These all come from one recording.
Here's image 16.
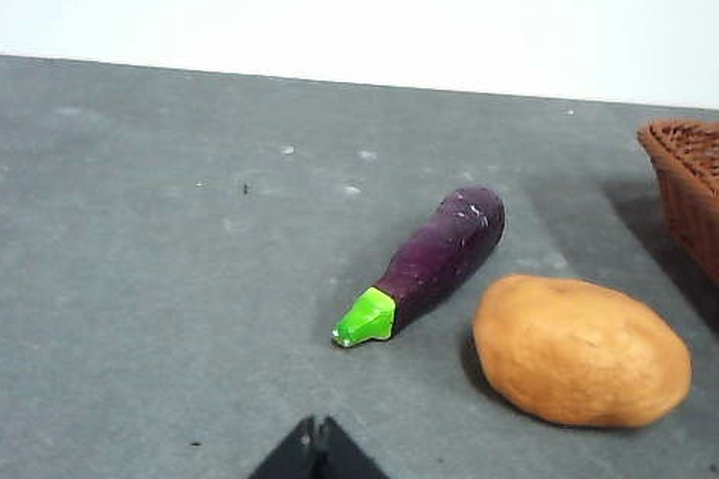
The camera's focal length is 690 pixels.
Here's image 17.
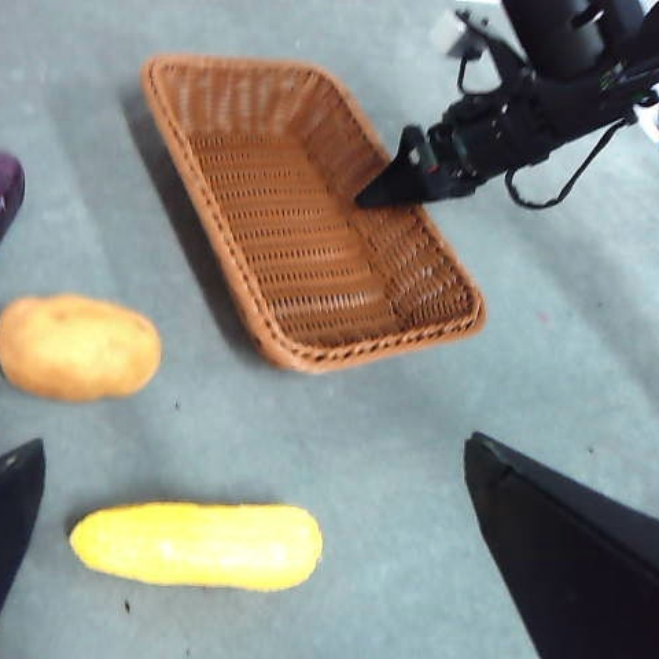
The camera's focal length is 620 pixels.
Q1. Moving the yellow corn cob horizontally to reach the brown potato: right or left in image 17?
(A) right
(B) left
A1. B

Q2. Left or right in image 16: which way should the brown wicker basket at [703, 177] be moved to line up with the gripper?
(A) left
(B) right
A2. A

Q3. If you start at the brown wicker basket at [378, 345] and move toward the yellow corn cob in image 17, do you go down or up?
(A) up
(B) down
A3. B

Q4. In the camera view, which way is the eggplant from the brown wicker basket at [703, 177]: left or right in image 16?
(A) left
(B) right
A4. A

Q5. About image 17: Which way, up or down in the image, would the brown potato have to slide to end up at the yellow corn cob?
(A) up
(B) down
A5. B

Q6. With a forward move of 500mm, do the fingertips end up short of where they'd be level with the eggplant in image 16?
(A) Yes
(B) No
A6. B

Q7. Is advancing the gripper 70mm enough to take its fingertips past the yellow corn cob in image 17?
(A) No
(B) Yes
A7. A

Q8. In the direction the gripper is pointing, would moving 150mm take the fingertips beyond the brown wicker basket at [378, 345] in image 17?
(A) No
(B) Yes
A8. A

